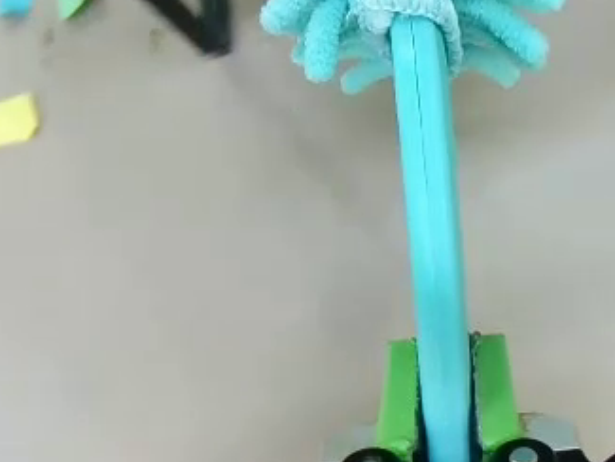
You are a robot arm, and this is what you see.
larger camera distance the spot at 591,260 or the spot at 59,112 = the spot at 59,112
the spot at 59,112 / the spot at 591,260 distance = 9 inches
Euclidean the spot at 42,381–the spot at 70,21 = 6 inches
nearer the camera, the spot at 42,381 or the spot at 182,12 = the spot at 182,12
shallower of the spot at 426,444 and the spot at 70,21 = the spot at 426,444
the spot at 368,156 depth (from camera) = 10 inches
